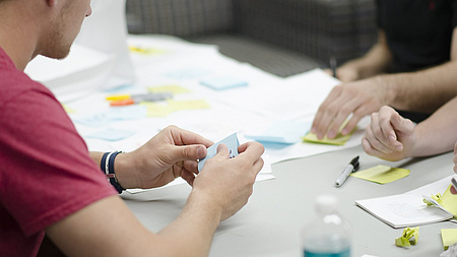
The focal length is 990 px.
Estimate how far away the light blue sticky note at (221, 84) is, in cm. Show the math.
Edges: (200, 84), (247, 82)
Actual size ~ 13.4 cm
Size in pixels = sqrt((247 - 200)**2 + (84 - 82)**2) = 47 px
Distance = focal length * actual size / size in pixels = 990 * 13.4 / 47 = 282.3 cm
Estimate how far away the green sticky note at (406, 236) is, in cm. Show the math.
Edges: (395, 238), (418, 238)
Actual size ~ 3.8 cm
Size in pixels = 418 - 395 = 23 px
Distance = focal length * actual size / size in pixels = 990 * 3.8 / 23 = 163.6 cm
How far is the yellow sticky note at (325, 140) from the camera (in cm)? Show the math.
Edges: (302, 138), (348, 140)
Actual size ~ 10.2 cm
Size in pixels = sqrt((348 - 302)**2 + (140 - 138)**2) = 46 px
Distance = focal length * actual size / size in pixels = 990 * 10.2 / 46 = 219.5 cm
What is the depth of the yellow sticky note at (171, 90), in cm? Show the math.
Edges: (147, 89), (188, 89)
Actual size ~ 11.5 cm
Size in pixels = 188 - 147 = 41 px
Distance = focal length * actual size / size in pixels = 990 * 11.5 / 41 = 277.7 cm
